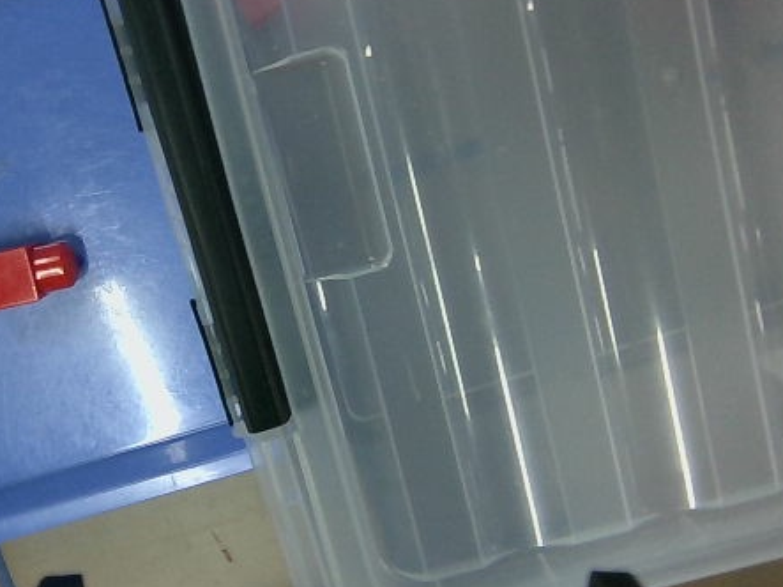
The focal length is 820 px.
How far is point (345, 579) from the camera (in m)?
0.34
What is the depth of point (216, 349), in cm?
32.8
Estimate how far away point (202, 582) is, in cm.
51.4
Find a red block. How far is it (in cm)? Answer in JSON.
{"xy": [11, 276], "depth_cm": 45.7}
